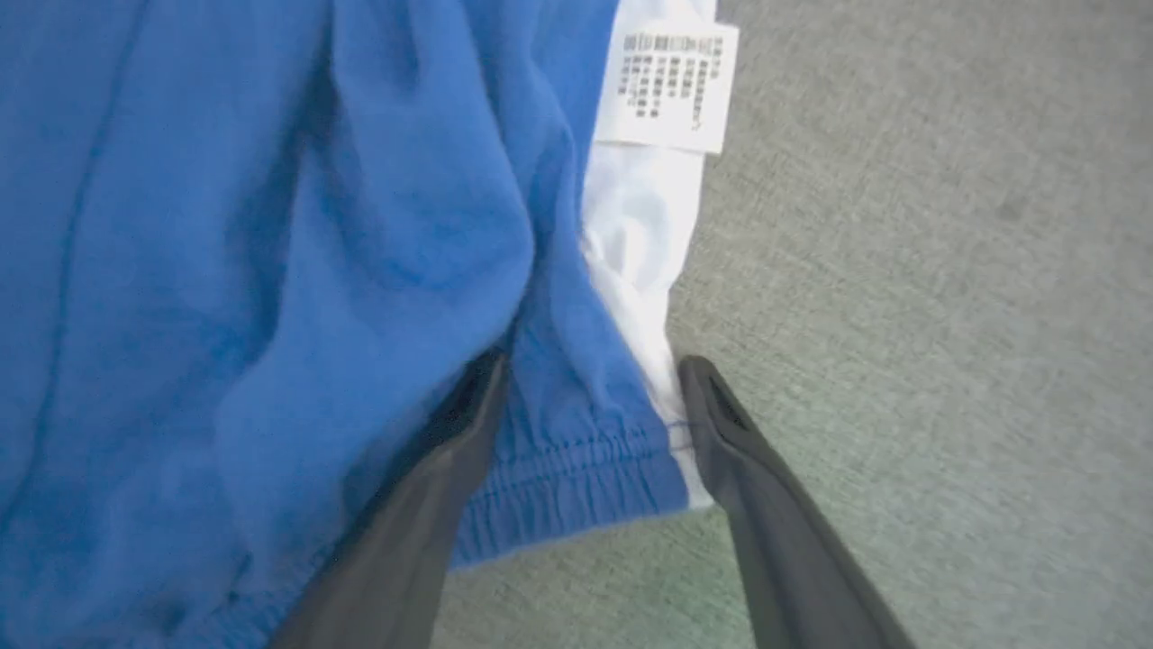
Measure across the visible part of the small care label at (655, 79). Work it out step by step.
True span ≈ 3.0 cm
Edges: (606, 74), (731, 88)
Span in the image = √((731 - 606)² + (88 - 74)²) = 126 px
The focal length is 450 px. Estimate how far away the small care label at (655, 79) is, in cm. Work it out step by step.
Depth = focal length × true span / span in the image = 450 × 3.0 / 126 = 10.7 cm
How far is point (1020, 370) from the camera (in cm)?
9.9
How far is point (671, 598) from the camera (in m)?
0.099
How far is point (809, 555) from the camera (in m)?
0.061
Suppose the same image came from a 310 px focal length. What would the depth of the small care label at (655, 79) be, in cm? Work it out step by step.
Depth = focal length × true span / span in the image = 310 × 3.0 / 126 = 7.4 cm
